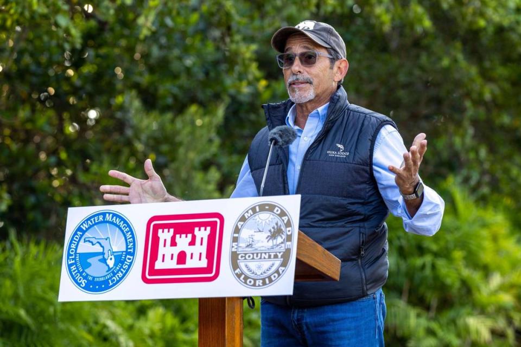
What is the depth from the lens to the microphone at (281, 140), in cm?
600.0
